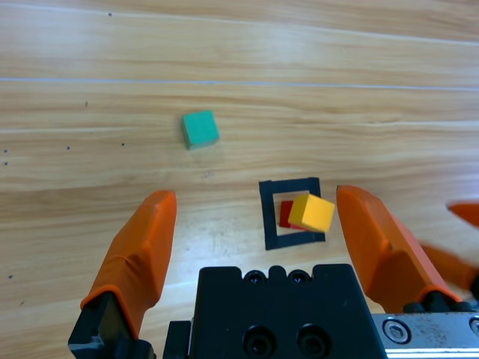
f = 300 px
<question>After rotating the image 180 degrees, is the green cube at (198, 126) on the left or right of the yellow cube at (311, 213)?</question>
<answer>right</answer>
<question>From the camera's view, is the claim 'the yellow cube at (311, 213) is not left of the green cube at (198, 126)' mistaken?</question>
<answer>no</answer>
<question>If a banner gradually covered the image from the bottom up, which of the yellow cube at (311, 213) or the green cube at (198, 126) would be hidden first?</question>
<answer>the yellow cube</answer>
